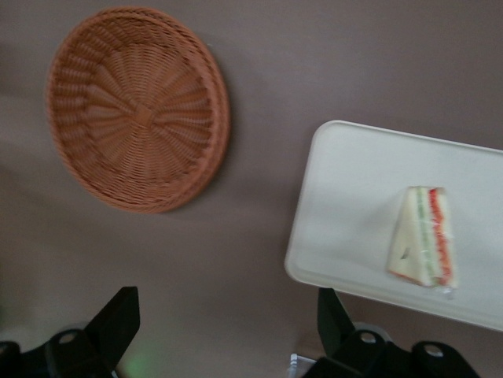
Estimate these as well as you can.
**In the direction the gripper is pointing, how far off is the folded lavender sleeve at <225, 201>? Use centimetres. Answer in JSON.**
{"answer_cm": null}

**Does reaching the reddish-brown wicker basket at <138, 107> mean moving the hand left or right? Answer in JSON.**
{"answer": "left"}

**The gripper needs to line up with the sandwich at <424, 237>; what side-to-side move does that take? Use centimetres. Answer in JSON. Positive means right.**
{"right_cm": 23.3}

